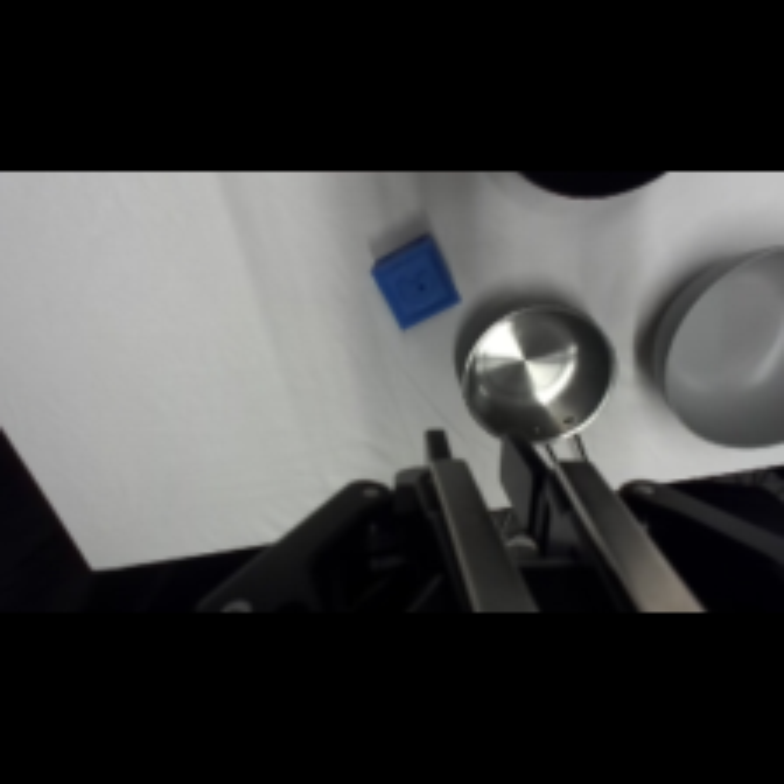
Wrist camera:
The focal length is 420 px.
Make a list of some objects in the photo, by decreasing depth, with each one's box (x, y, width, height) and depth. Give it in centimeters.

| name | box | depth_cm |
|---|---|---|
| gray bowl | [462, 304, 154, 140] | 42.2 |
| stainless steel saucepan | [462, 304, 238, 308] | 42.2 |
| gray bowl | [654, 248, 130, 200] | 40.3 |
| blue square box | [374, 238, 88, 91] | 34.5 |

